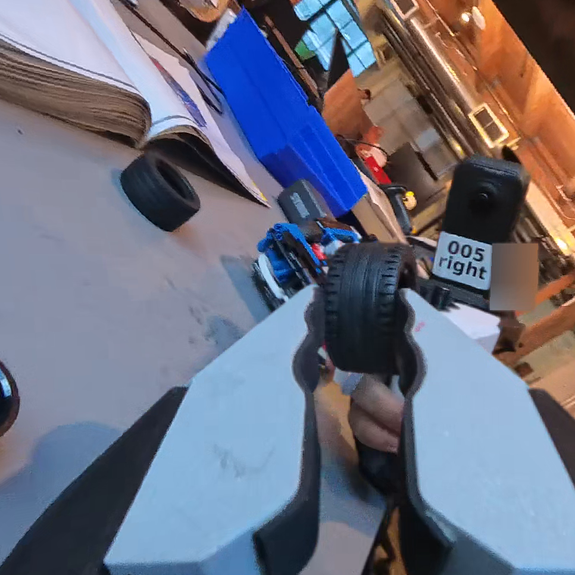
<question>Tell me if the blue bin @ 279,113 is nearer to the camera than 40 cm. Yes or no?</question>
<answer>no</answer>
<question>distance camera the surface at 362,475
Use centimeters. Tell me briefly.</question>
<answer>Looking through the camera, the surface at 362,475 is about 30.9 cm away.</answer>
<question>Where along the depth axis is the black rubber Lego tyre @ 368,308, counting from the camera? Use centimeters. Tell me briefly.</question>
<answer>The black rubber Lego tyre @ 368,308 has a depth from the camera of 13.6 cm.</answer>
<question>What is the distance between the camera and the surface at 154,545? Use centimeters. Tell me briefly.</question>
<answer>The surface at 154,545 is at a depth of 6.6 cm.</answer>
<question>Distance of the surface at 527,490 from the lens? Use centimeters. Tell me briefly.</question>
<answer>The camera sees the surface at 527,490 at a depth of 6.5 cm.</answer>
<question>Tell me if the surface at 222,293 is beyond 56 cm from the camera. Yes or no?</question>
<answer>no</answer>
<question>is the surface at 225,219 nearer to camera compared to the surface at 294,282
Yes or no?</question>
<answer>no</answer>
